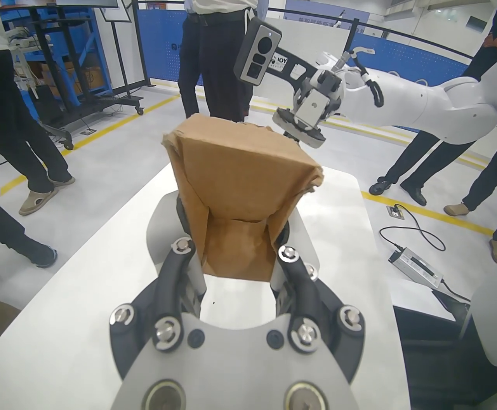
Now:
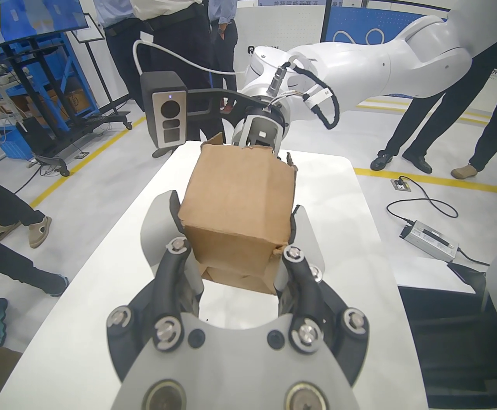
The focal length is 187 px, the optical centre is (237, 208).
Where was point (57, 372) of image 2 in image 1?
[56, 336]
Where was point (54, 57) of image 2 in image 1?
[79, 30]
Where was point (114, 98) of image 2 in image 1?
[129, 82]
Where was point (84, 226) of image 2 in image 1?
[81, 202]
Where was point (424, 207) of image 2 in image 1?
[415, 236]
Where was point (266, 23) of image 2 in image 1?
[291, 37]
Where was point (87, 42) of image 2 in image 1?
[113, 21]
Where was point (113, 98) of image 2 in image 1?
[128, 82]
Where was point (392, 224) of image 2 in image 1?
[383, 247]
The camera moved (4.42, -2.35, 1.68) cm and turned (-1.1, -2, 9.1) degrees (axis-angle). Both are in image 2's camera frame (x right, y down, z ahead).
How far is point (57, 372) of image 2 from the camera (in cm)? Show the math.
In image 1: (56, 336)
Lens distortion: too large to triangulate
Estimated depth ≈ 23.3 cm
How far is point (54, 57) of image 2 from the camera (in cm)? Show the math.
In image 1: (79, 30)
Lens distortion: too large to triangulate
Estimated depth ≈ 190.5 cm
